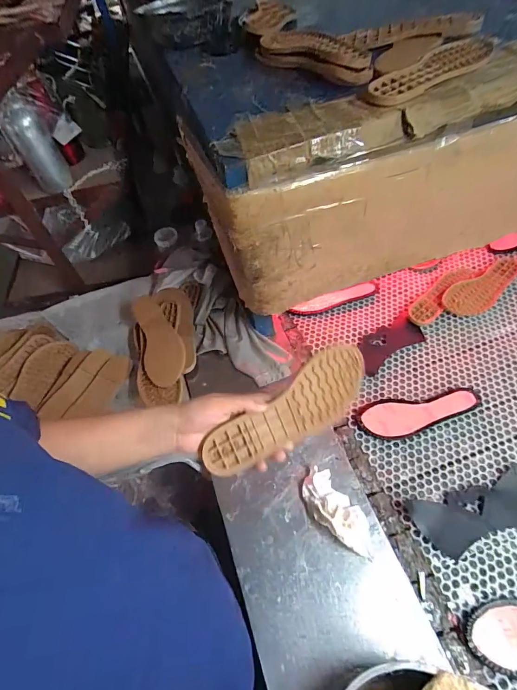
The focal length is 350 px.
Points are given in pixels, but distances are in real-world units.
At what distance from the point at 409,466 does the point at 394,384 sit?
0.17 m

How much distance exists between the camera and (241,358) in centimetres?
76.5

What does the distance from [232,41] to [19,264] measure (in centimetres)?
95.3

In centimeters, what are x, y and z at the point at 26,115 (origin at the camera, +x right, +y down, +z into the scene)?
(-50.4, -49.8, 77.1)

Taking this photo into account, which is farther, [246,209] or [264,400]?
[246,209]

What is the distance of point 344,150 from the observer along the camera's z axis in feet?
1.63

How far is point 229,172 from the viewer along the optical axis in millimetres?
489

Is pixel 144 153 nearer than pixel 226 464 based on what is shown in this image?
No

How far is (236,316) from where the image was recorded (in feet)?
2.64

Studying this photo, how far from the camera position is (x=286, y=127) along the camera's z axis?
0.52m

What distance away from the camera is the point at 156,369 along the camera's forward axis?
721 mm

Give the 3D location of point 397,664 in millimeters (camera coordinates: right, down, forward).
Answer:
(167, 384, 426)

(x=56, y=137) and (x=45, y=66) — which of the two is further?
(x=45, y=66)

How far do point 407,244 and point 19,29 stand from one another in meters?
0.84

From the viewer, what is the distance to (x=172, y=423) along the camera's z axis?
40.6 cm

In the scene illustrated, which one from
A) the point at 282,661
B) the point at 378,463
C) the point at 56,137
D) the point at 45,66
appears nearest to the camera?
the point at 282,661

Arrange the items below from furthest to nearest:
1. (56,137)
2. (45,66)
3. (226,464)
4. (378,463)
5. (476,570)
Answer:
(45,66), (56,137), (378,463), (476,570), (226,464)

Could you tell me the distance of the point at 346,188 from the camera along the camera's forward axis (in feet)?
1.77

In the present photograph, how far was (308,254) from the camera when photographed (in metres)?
0.62

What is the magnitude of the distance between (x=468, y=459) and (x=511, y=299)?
0.41 meters

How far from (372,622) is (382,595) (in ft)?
0.12

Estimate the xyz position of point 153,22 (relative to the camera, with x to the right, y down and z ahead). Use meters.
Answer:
(-0.217, -0.668, 0.737)

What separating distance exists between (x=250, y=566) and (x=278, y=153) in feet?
2.00
